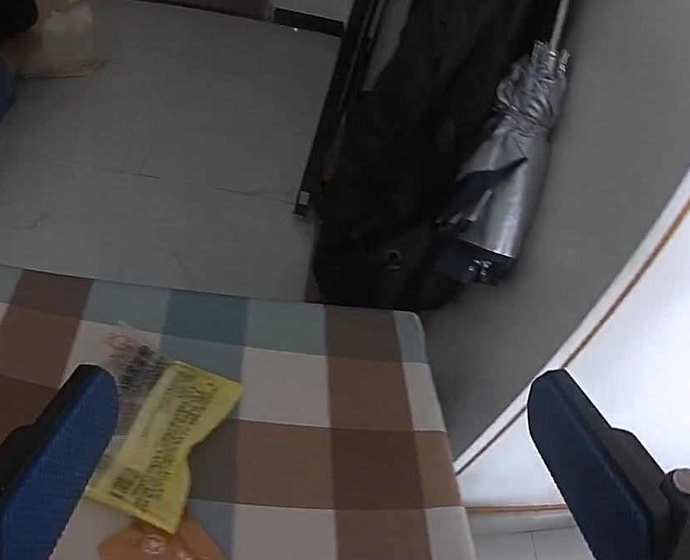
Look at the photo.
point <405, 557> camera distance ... 1.0 feet
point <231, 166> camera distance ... 4.3 feet
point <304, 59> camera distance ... 6.4 feet
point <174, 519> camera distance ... 0.9 feet
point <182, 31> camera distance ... 6.2 feet
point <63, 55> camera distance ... 4.3 feet
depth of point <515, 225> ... 1.4 feet
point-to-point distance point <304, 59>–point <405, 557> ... 6.5 feet
